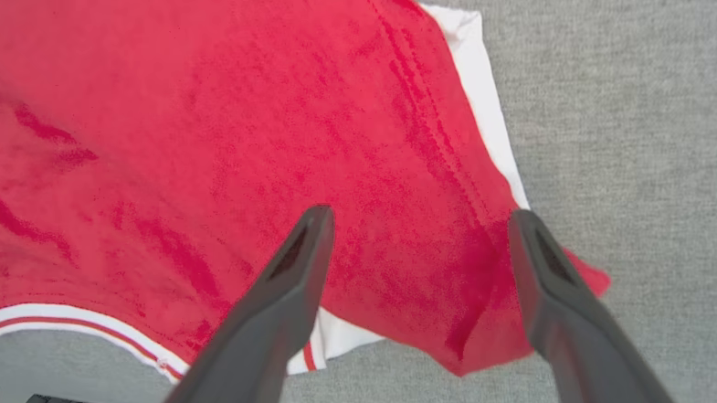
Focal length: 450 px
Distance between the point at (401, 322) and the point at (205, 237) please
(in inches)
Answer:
around 3.2 inches
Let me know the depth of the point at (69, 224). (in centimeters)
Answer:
around 19.8 centimeters
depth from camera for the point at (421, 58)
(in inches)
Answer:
around 5.8 inches
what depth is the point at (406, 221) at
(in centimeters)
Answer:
around 16.1 centimeters
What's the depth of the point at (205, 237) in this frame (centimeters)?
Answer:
around 18.3 centimeters
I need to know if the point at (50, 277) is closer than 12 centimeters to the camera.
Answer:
no
